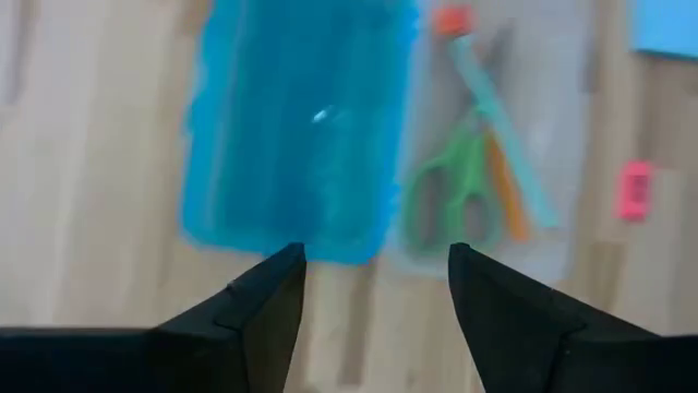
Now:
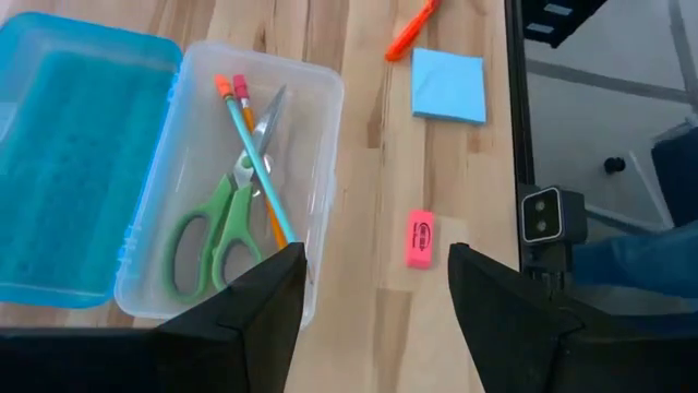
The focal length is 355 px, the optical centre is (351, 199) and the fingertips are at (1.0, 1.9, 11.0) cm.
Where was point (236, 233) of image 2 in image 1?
[472, 186]
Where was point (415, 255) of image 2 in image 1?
[629, 208]
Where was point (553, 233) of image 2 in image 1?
out of view
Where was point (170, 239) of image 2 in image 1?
[410, 194]
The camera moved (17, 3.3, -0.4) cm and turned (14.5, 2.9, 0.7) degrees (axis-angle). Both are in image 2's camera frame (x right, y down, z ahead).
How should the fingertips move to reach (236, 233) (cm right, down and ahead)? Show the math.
In image 1: (472, 186)
Lens distortion: small
With the camera's turn undone = (472, 186) rotated by (-14.5, -2.9, -0.7) degrees = (455, 275)
Shift in x = 455 - 236 = 219 px
Pixels from centre = 455 - 351 = 104 px
Depth = (focal length · move right - pixels from centre · move ahead) / shift = (355 · 17 - 104 · (-0.4)) / 219 = (6035 - (-41.6)) / 219 = 6076.6 / 219 = 27.7 cm
Right of the camera = (x - centre x) · depth / focal length = (236 - 351) · 27.7 / 355 = -9.0 cm
Down from the camera = (y - centre y) · depth / focal length = (233 - 199) · 27.7 / 355 = 2.7 cm
From the fingertips = (right, down, depth) - fingertips = (-9.0, 2.7, 27.7) - (1.0, 1.9, 11.0) = (-10.0, 0.8, 16.7) cm
Between the fingers? no
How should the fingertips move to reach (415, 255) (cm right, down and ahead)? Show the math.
In image 1: (629, 208)
Lens distortion: small
With the camera's turn undone = (629, 208) rotated by (-14.5, -2.9, -0.7) degrees = (611, 295)
Shift in x = 611 - 415 = 196 px
Pixels from centre = 611 - 351 = 260 px
Depth = (focal length · move right - pixels from centre · move ahead) / shift = (355 · 17 - 260 · (-0.4)) / 196 = (6035 - (-104)) / 196 = 6139 / 196 = 31.3 cm
Right of the camera = (x - centre x) · depth / focal length = (415 - 351) · 31.3 / 355 = 5.6 cm
Down from the camera = (y - centre y) · depth / focal length = (255 - 199) · 31.3 / 355 = 4.9 cm
From the fingertips = (right, down, depth) - fingertips = (5.6, 4.9, 31.3) - (1.0, 1.9, 11.0) = (4.6, 3.0, 20.3) cm
Between the fingers? no
